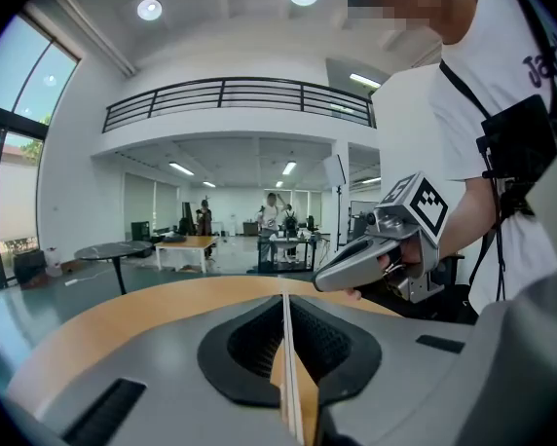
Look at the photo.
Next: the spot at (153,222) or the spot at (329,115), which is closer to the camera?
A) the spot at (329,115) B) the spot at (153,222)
A
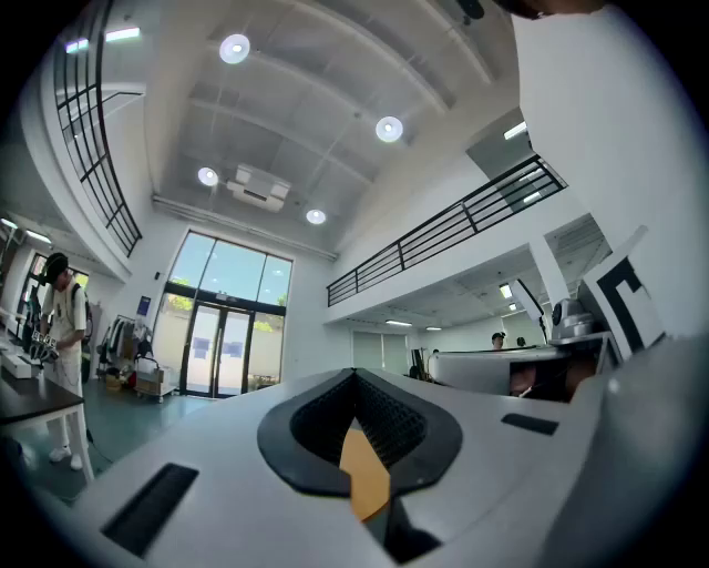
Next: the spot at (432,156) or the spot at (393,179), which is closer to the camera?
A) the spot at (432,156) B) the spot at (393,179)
A
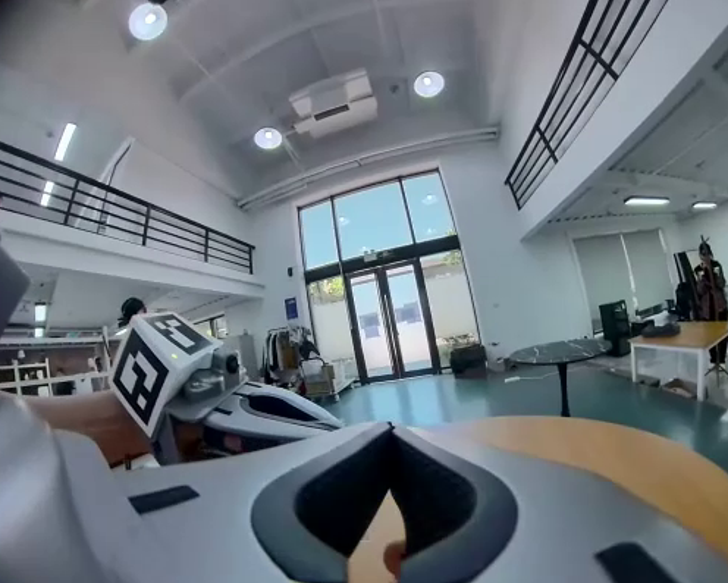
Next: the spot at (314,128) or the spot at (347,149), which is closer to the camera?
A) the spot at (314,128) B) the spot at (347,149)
A
